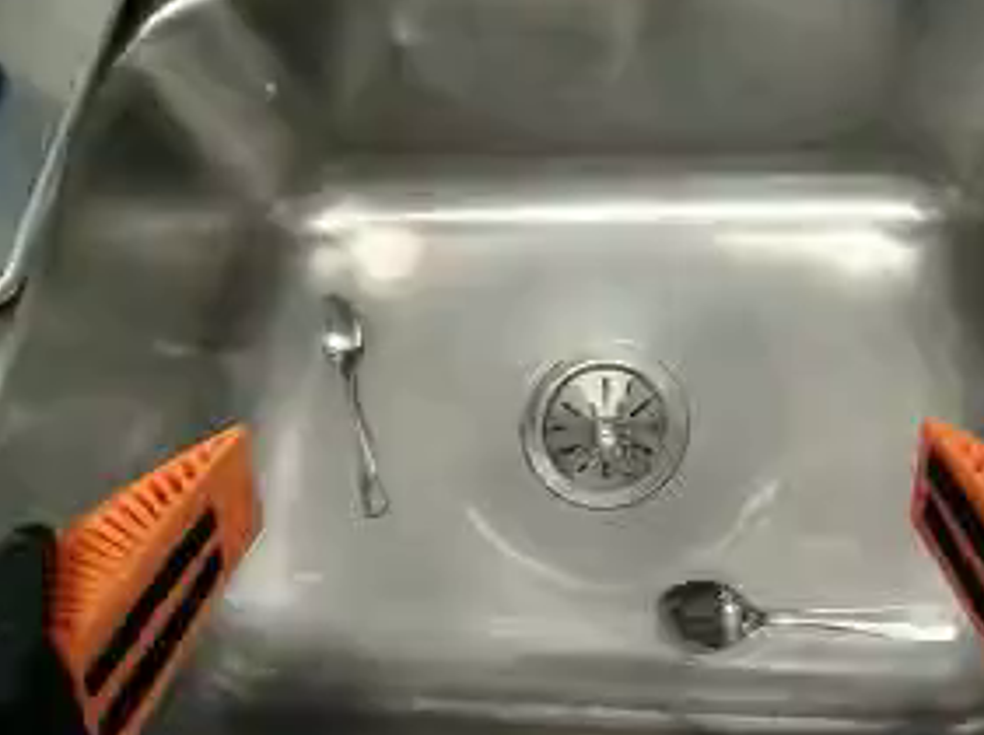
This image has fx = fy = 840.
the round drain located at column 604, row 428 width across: 10.7 cm
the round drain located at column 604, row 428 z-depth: 57.1 cm
